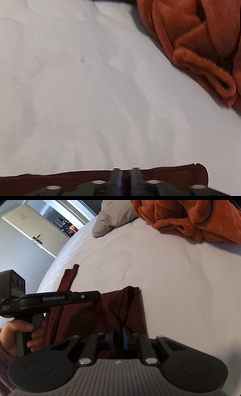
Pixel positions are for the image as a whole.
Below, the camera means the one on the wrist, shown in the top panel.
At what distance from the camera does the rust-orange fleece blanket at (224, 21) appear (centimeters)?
I'd say 26.9 cm.
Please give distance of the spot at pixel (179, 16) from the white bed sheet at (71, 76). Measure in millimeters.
That's roughly 198 mm.
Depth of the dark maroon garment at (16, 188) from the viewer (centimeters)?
Around 12.9 cm.
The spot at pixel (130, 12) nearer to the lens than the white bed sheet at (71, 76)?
no
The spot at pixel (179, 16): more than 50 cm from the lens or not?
no
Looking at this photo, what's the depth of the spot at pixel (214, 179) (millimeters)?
Close to 210 mm.
